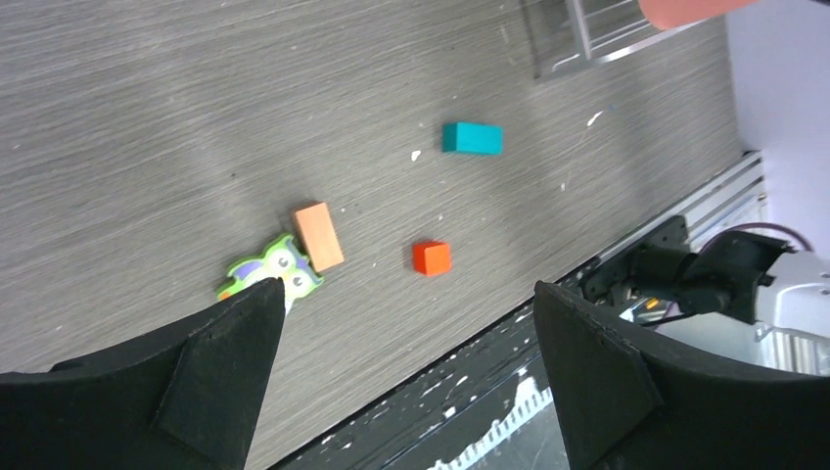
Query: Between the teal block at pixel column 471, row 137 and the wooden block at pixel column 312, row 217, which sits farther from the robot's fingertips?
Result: The teal block.
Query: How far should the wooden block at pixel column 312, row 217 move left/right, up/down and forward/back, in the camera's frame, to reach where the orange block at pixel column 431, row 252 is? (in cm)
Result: 9.2 centimeters to the right; 2.8 centimeters down; 5.0 centimeters forward.
